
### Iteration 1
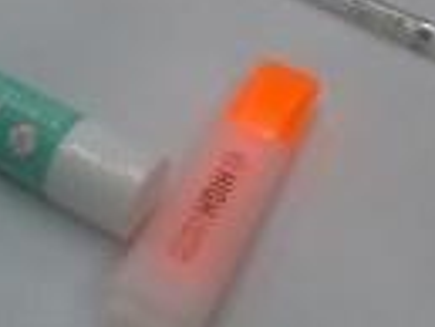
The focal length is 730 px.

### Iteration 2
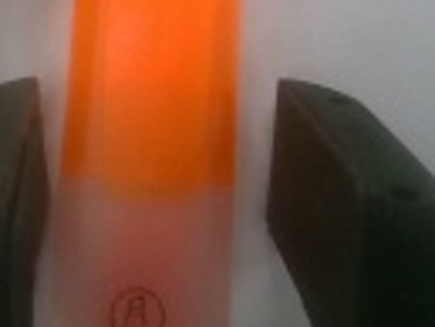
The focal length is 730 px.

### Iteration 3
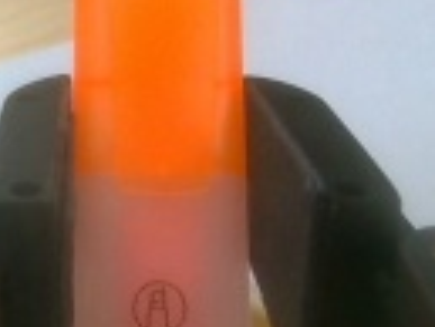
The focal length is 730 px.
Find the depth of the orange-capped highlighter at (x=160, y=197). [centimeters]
8.5 centimeters.
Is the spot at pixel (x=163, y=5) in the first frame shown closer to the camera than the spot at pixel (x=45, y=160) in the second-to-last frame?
No.
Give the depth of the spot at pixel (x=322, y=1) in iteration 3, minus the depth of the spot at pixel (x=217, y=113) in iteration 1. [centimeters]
15.7 centimeters.
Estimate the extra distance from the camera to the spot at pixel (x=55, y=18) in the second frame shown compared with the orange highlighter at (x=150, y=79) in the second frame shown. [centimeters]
2.7 centimeters.
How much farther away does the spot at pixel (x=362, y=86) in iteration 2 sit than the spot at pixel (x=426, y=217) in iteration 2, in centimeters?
4.9 centimeters.
